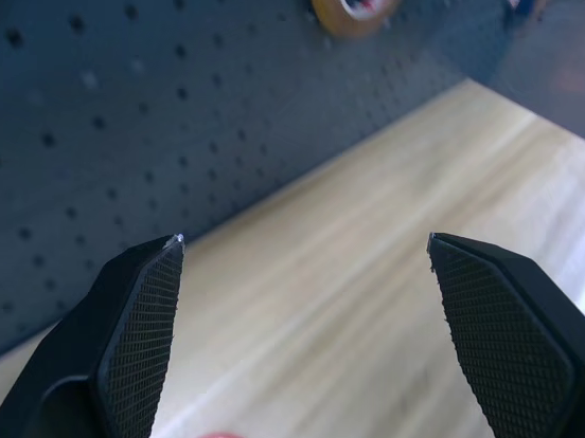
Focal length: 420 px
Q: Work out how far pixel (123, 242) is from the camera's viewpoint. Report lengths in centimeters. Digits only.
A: 26.8
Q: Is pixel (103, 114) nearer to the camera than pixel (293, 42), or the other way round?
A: pixel (103, 114)
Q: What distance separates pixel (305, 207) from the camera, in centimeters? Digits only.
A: 34.7
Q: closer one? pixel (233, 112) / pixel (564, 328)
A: pixel (564, 328)
